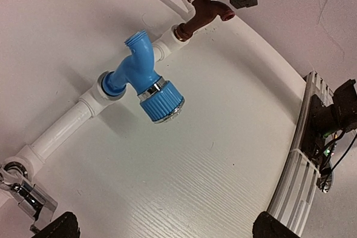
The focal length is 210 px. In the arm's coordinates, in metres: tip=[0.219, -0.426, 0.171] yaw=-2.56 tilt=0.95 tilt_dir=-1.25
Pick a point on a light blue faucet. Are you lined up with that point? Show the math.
Light blue faucet: at (143, 82)
Going straight down, the gripper lands at: (122, 217)
Gap right in the image ≈ -0.007 m, ignoring height (the point only appears right of the landing spot because of the viewpoint)
Gap up in the image ≈ 0.117 m
Image right, in the arm's axes = (cos(yaw), sin(yaw)) = (cos(-2.56), sin(-2.56)) = (-0.836, -0.549)
Image up, in the arm's axes = (-sin(yaw), cos(yaw)) = (0.549, -0.836)
Move = gap right × image right + gap up × image up = -0.007 × (-0.836, -0.549) + 0.117 × (0.549, -0.836) = (0.070, -0.094) m
New position = tip + move = (0.219, -0.426) + (0.070, -0.094) = (0.289, -0.520) m
Distance to move = √(0.070² + (-0.094)²) = 0.117 m
Lined up (within 0.02 m)? 0.117 ≥ 0.02, so no
